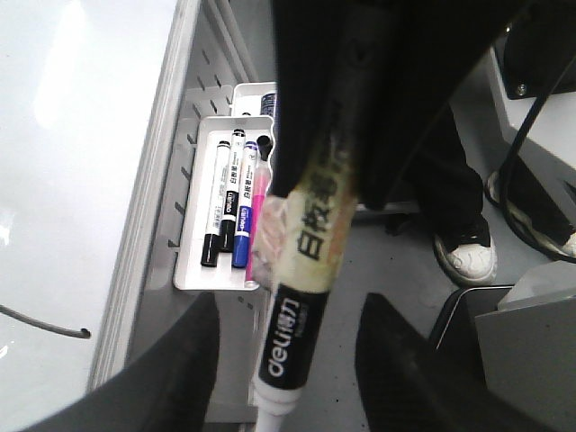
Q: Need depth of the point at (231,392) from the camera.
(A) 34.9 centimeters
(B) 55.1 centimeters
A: (B)
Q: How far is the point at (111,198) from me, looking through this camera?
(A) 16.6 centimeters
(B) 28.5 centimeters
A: (B)
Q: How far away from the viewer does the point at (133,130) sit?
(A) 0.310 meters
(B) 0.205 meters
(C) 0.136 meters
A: (A)
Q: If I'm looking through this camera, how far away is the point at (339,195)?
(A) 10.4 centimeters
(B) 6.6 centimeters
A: (A)
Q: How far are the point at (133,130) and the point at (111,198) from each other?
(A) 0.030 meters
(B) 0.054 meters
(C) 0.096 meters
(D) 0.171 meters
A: (B)
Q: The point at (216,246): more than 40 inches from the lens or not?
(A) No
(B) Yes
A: (A)
